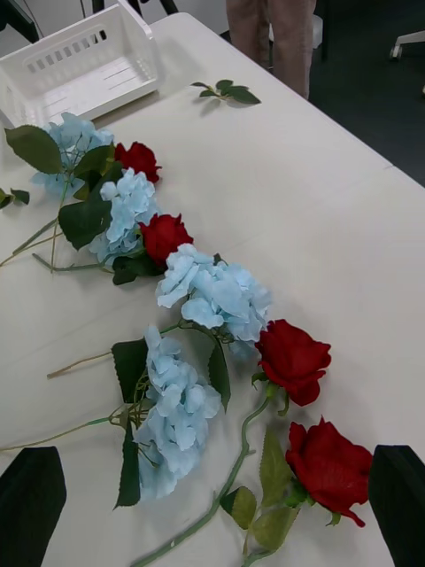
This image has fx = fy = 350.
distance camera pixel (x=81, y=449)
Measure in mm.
415 millimeters.
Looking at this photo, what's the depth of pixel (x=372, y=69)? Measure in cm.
196.4 centimeters.
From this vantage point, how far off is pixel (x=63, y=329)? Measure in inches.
20.2 inches.
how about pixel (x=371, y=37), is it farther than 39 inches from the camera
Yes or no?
Yes.
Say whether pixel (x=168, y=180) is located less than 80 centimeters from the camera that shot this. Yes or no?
Yes.
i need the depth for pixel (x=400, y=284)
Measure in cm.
43.1 centimeters.
